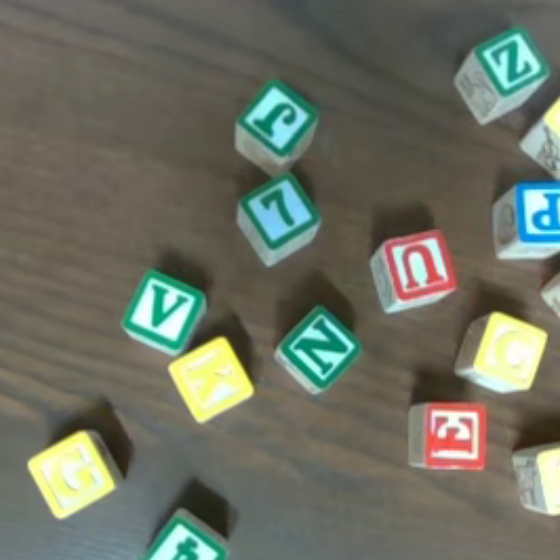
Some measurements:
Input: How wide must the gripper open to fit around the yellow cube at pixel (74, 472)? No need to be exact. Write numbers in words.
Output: Three centimetres.
